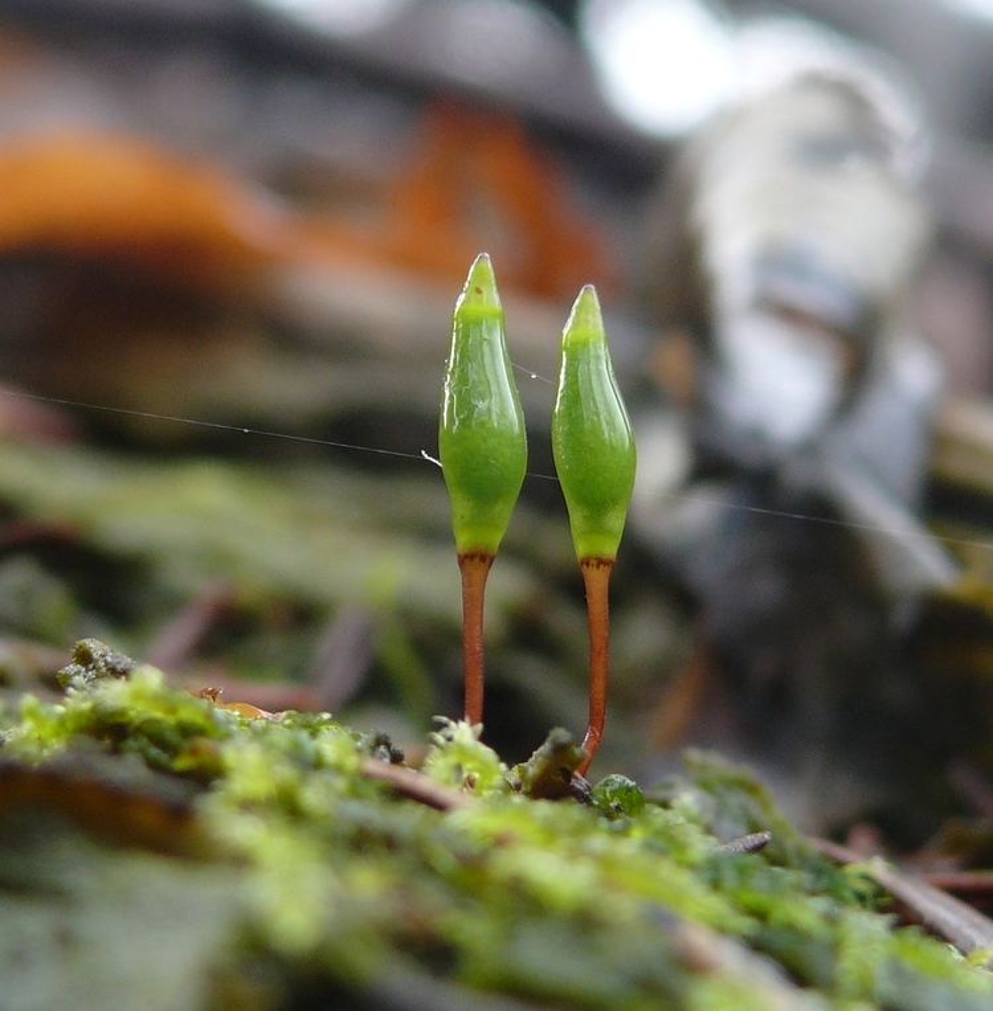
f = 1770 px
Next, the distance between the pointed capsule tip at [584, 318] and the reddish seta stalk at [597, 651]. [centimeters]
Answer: 0.8 centimeters.
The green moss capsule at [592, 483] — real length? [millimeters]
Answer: 11 millimeters.
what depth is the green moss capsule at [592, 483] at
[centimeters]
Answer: 4.0 centimeters.
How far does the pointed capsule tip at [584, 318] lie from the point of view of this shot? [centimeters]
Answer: 3.9 centimeters.
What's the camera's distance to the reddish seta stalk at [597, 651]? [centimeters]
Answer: 4.1 centimeters.
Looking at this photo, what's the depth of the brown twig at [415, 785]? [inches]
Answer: 1.4 inches.
